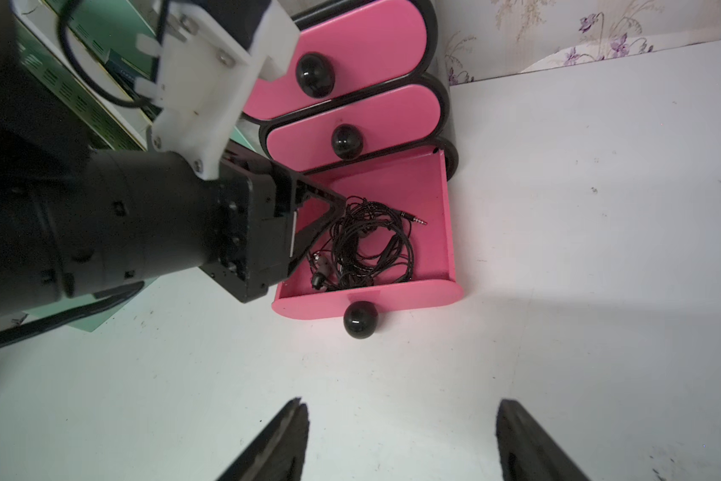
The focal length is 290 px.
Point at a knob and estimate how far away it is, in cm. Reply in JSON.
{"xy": [313, 69], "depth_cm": 22.1}
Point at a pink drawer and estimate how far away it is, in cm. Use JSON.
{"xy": [375, 43], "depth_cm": 22.1}
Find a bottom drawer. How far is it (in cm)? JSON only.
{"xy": [403, 173], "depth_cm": 34.7}
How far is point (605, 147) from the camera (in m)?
0.296
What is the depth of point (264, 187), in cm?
14.9
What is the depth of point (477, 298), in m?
0.254
